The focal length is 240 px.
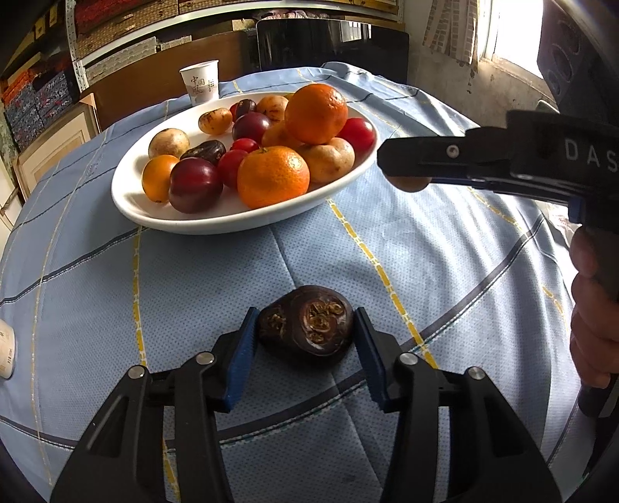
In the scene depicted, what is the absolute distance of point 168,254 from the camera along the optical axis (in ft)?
0.503

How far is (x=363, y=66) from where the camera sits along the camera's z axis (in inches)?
41.11

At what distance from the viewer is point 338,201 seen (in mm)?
186

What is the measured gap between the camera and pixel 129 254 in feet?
0.504

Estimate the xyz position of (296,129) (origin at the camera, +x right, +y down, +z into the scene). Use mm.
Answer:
(-7, -85, 146)

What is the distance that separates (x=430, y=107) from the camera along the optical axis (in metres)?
0.323

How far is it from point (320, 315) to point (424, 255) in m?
0.094

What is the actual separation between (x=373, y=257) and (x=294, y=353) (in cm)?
8.4

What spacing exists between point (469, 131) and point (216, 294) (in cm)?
15.3

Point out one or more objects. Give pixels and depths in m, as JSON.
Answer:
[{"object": "tan fruit", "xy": [406, 183], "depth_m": 0.107}, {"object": "white paper cup", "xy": [199, 82], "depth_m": 0.305}, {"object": "plate", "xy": [128, 194], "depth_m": 0.156}]

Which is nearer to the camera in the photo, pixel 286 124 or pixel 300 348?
pixel 300 348

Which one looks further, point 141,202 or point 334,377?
point 141,202

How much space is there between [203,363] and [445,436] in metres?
0.127

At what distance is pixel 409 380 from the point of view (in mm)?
66

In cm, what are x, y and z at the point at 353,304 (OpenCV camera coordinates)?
(2.7, 2.9, 13.5)

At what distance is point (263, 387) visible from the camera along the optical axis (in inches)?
4.17

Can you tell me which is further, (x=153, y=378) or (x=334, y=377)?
(x=334, y=377)

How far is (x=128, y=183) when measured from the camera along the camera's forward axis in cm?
16.8
